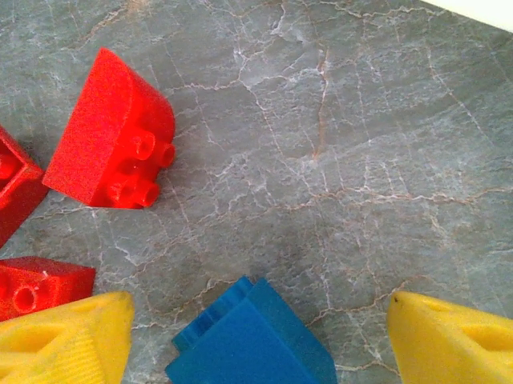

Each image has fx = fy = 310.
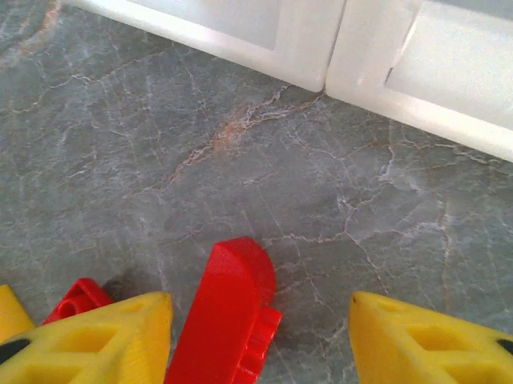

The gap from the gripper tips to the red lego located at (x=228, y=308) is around 0.01 m.
